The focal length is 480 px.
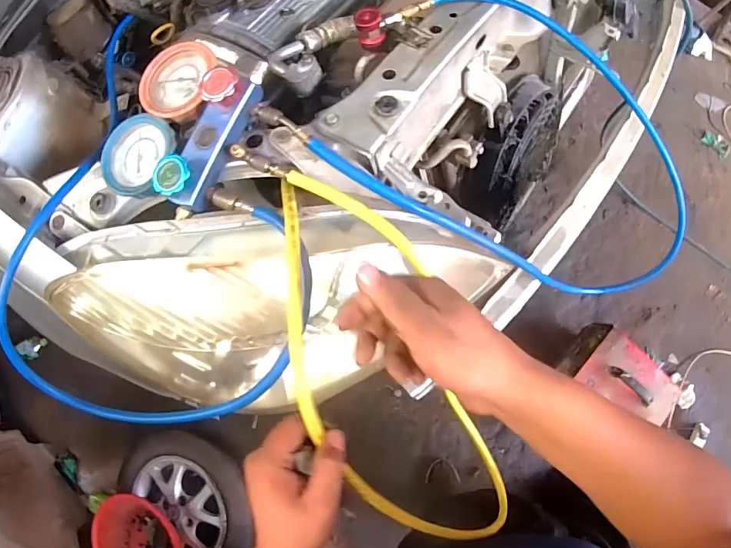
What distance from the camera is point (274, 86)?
59.7 cm

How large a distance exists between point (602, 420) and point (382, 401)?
1.128 meters

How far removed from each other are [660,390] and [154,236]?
126.2 centimetres

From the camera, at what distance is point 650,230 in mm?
1487

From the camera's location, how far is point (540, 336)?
1424 mm

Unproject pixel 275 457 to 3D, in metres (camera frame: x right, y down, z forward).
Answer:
(-0.076, 0.144, 0.357)

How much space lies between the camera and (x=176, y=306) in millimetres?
399

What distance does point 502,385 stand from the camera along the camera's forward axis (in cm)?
30.0

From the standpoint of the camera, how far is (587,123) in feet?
5.361

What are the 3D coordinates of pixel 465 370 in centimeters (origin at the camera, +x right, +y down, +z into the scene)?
(6.6, 6.3, 30.4)

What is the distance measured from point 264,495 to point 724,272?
1.800 metres

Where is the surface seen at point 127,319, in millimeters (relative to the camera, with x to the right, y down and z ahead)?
(-220, 34, 395)

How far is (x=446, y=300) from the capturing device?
1.054ft

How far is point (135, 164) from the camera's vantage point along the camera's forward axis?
41.7 centimetres

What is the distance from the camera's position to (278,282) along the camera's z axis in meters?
0.415
